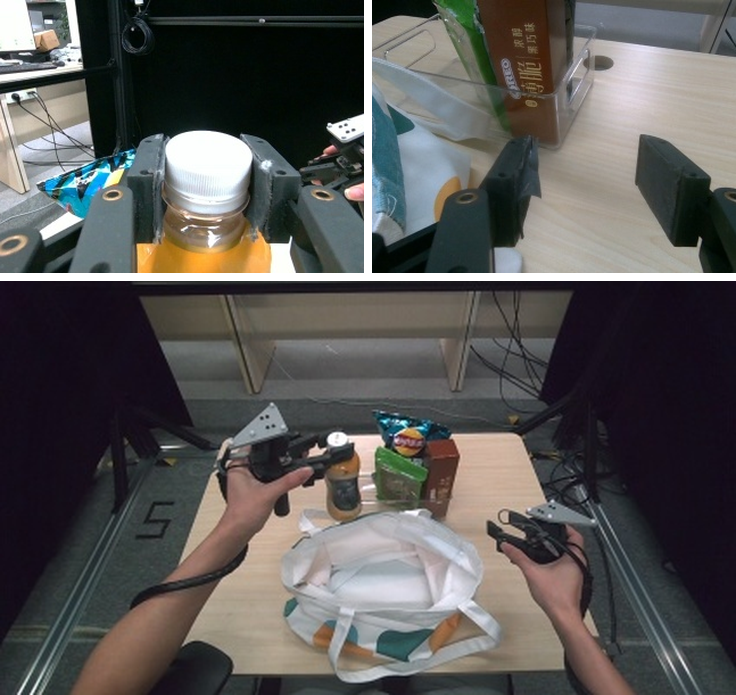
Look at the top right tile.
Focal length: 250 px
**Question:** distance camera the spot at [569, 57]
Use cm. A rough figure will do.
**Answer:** 25 cm.

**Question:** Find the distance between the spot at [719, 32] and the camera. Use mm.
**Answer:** 1296 mm.

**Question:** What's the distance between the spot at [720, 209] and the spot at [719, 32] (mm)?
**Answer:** The distance is about 1611 mm.

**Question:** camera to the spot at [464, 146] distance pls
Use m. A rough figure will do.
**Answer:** The depth is 0.29 m.

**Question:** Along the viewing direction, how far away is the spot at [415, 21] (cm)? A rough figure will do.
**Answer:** It's about 59 cm away.

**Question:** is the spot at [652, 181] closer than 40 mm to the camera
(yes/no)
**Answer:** No.

